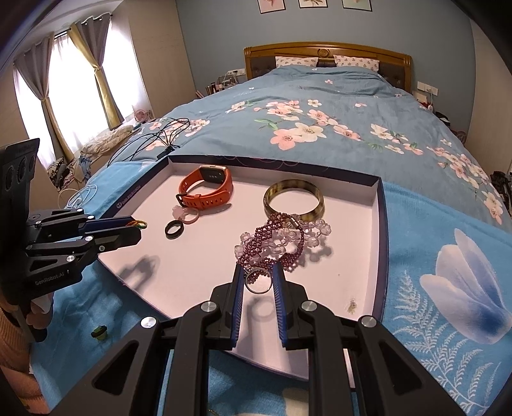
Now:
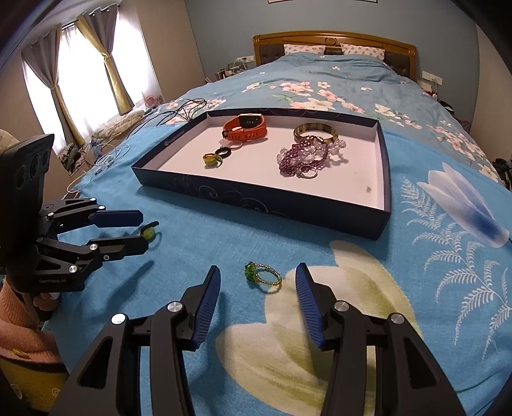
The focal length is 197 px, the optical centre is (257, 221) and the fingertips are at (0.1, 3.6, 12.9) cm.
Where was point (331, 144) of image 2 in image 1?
[310, 226]
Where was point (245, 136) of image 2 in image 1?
[202, 204]
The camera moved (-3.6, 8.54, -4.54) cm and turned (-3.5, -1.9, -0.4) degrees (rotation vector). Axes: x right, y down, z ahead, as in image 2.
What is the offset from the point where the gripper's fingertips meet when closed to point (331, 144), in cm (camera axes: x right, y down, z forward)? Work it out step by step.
Match in image 1: (310, 226)
Lens distortion: too large to triangulate
Depth ≈ 21.0 cm
Right of the camera ≈ 8.9 cm
Down from the camera ≈ -9.1 cm
Offset = (right, down, depth) − fingertips = (8.9, -9.1, 21.0) − (0.1, 3.6, 12.9) = (8.8, -12.7, 8.1) cm
Between the fingers? no
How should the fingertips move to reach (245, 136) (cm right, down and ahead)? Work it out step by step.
Match in image 1: (202, 204)
Lens distortion: too large to triangulate
Depth ≈ 25.5 cm
Right of the camera ≈ -1.6 cm
Down from the camera ≈ -11.8 cm
Offset = (right, down, depth) − fingertips = (-1.6, -11.8, 25.5) − (0.1, 3.6, 12.9) = (-1.7, -15.4, 12.6) cm
Between the fingers? no
